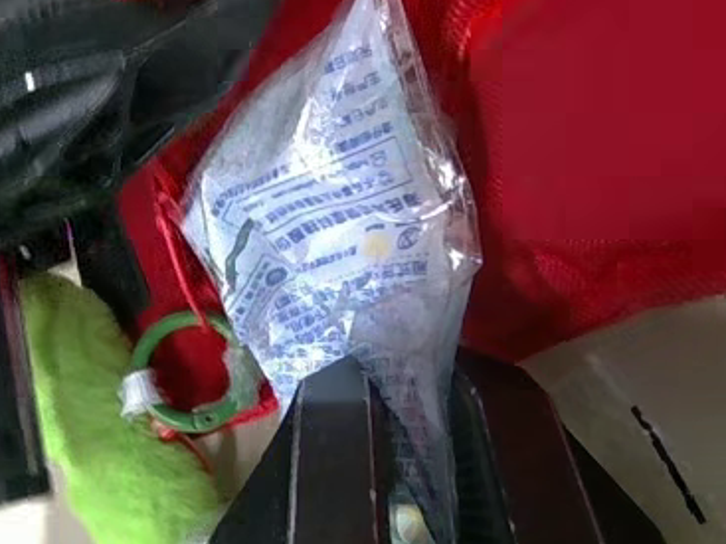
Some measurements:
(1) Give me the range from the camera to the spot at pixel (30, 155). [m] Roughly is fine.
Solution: 0.10 m from the camera.
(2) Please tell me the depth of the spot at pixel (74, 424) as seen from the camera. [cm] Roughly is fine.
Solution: That's 16 cm.
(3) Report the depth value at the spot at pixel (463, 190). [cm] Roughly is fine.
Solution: Looks like 9 cm.
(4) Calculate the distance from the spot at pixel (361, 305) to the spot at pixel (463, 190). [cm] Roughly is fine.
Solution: Approximately 2 cm.
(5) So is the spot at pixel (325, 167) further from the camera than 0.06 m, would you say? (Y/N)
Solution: Y
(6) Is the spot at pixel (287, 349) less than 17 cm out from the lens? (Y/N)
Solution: Y
